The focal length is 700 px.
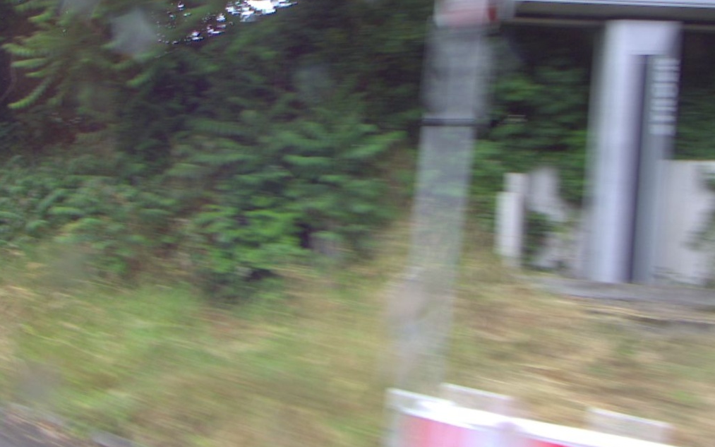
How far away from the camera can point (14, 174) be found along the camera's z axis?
32.5 ft

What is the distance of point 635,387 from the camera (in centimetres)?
538

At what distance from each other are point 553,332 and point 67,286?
4263 mm

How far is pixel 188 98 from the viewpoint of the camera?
10623 millimetres

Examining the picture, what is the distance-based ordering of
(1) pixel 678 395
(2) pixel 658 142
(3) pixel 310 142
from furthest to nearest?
(3) pixel 310 142 → (2) pixel 658 142 → (1) pixel 678 395

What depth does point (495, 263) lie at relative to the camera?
6970 mm

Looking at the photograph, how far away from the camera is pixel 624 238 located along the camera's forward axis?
22.5 feet

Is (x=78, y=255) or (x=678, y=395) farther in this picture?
(x=78, y=255)

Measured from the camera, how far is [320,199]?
25.2 ft

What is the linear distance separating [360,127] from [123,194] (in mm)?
3021

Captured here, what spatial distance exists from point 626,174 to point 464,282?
6.23 ft

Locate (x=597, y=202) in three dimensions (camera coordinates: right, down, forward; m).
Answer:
(2.36, -0.19, 7.28)

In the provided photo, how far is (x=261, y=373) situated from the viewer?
4537 mm

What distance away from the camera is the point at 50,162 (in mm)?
9670

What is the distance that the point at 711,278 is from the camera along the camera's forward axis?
24.5 feet

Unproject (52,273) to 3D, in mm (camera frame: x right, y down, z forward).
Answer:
(-3182, 493, 6947)

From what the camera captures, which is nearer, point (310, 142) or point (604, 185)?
point (604, 185)

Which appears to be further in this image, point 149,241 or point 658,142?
point 149,241

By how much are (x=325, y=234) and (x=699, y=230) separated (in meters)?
3.83

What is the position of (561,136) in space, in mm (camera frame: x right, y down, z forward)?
(2174, -893, 7911)

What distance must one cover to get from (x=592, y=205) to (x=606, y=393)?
9.56ft

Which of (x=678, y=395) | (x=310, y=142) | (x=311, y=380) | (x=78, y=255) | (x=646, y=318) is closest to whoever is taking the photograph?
(x=311, y=380)

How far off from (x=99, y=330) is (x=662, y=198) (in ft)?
17.5
